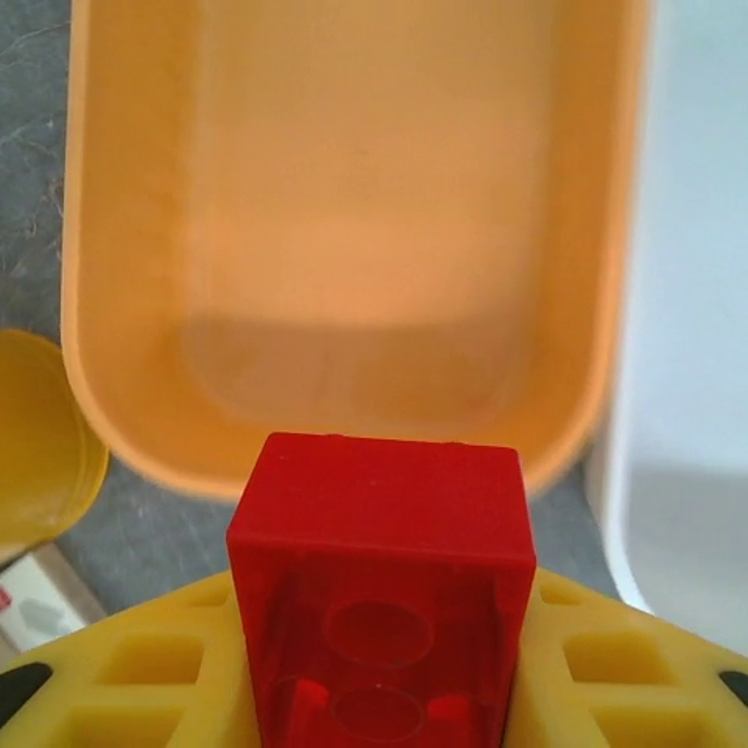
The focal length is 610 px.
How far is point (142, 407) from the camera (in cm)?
20.4
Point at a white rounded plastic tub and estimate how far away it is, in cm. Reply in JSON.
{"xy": [734, 466], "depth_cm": 23.4}
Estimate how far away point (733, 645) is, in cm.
23.9
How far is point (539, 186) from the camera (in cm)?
23.1
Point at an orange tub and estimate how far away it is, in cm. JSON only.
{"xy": [346, 211], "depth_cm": 23.8}
